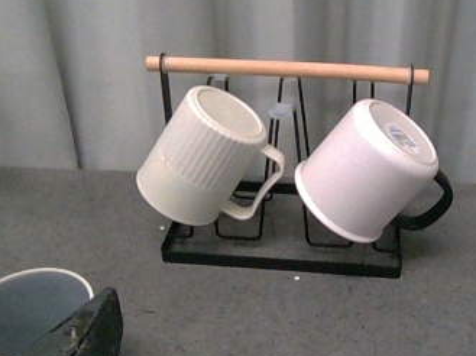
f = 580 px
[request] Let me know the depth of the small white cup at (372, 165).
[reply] 44.5 centimeters
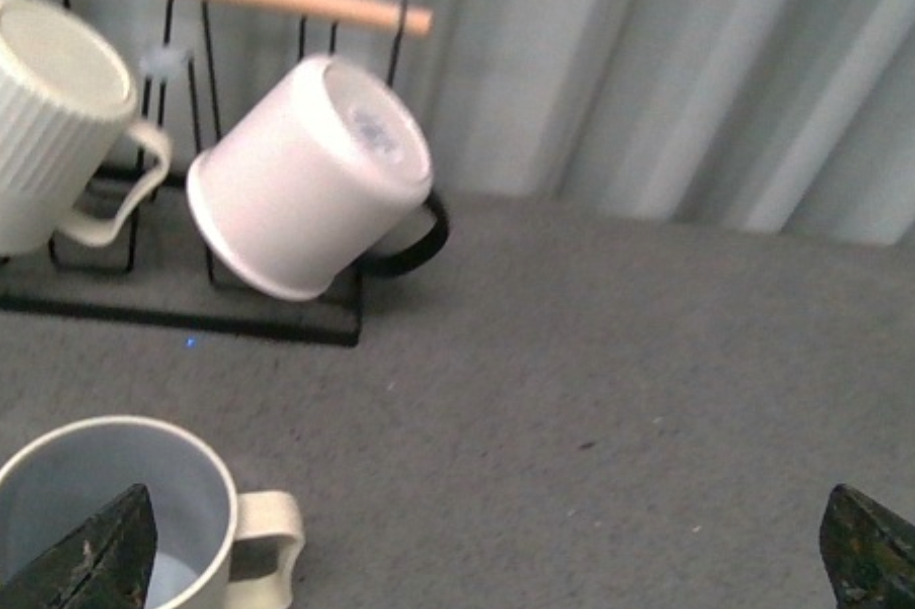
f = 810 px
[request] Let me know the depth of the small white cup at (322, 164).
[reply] 35.9 centimeters
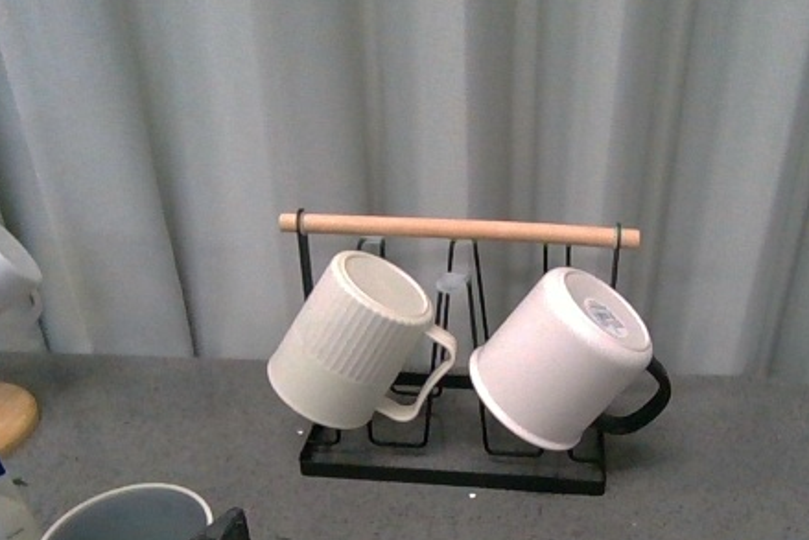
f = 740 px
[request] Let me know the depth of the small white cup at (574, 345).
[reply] 44.2 centimeters
